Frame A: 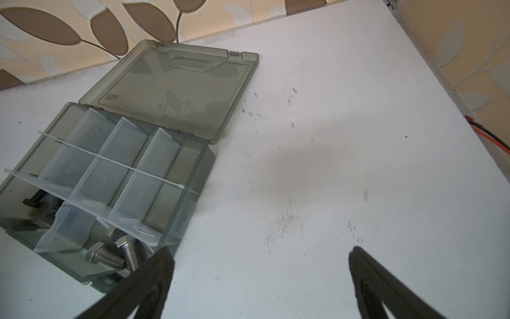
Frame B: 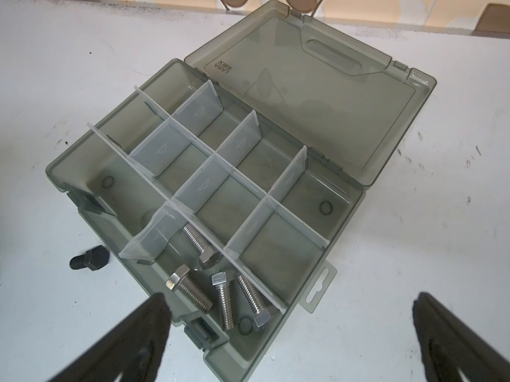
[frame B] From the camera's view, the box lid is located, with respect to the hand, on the right.
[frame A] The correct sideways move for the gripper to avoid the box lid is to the right.
